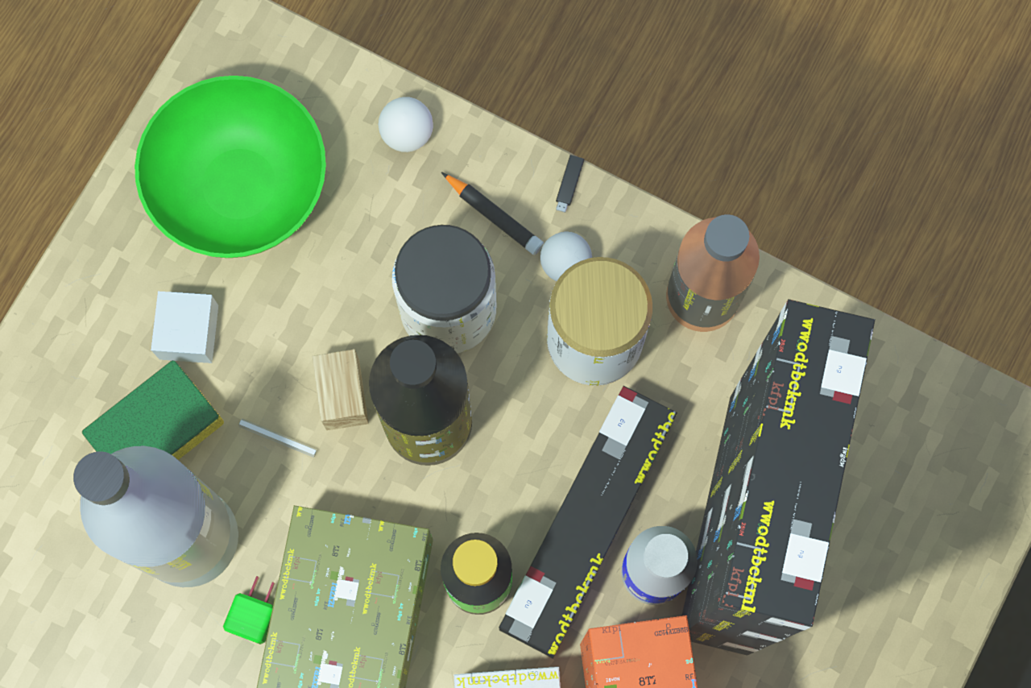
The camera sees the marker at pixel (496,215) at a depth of 1.4 m.
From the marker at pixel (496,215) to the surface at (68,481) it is 0.4 m.
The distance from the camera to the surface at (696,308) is 1.3 m.
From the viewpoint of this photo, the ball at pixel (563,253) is 1.4 m away.
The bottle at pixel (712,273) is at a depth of 1.3 m.
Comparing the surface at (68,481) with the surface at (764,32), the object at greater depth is the surface at (764,32).
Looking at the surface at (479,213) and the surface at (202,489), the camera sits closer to the surface at (202,489).
